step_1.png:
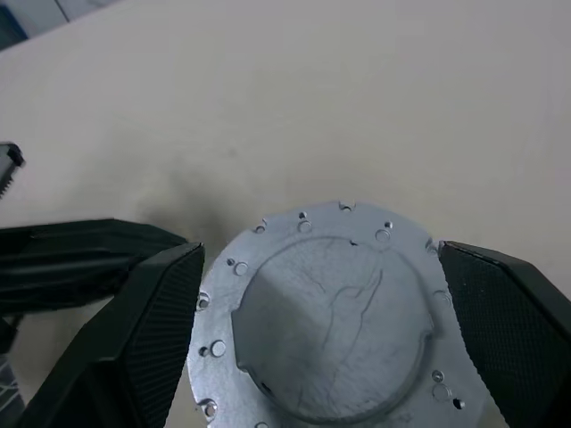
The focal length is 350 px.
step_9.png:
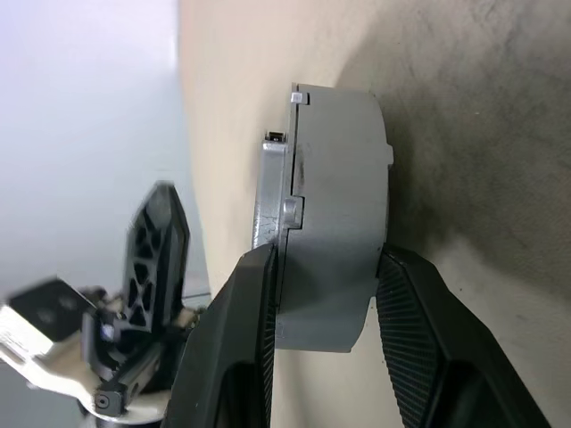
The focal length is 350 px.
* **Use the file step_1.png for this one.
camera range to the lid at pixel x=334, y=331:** 3.8 in.
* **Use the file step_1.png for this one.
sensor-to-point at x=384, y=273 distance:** 4.0 in.
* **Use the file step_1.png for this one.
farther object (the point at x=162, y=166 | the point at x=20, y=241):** The point at x=162, y=166.
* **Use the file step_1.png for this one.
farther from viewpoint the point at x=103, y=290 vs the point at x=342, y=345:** The point at x=103, y=290.
